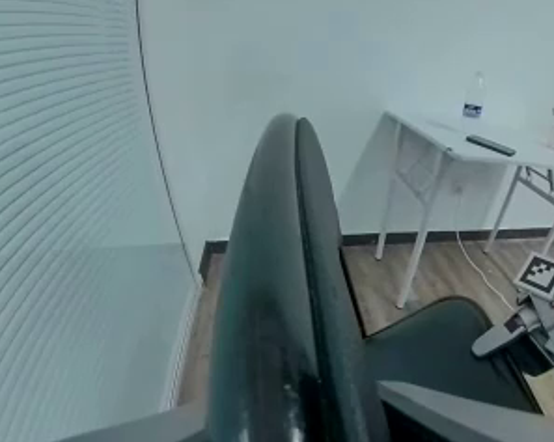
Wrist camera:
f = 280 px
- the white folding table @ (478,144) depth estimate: 77.3 centimeters
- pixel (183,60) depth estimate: 108.6 centimeters
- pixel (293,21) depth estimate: 100.2 centimeters
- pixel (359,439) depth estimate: 5.9 centimeters
